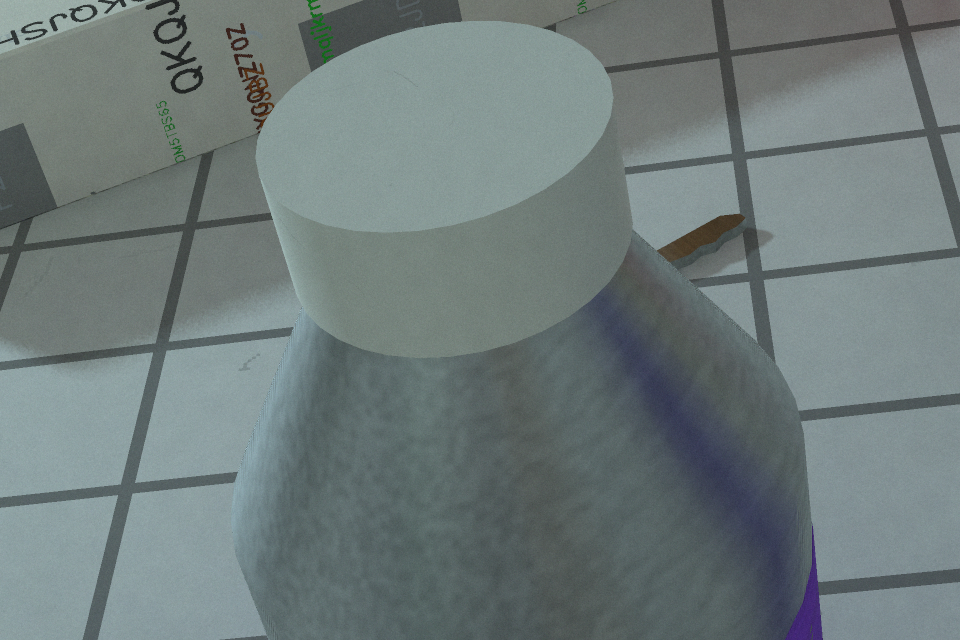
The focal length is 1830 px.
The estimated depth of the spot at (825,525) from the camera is 28.3 cm.
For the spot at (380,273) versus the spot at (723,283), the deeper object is the spot at (723,283).
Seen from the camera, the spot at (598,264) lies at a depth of 14.9 cm.
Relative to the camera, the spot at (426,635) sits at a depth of 15.5 cm.
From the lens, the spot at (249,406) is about 32.9 cm away.
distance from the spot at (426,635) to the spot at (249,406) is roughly 17.7 cm
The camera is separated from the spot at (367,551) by 15.6 cm.
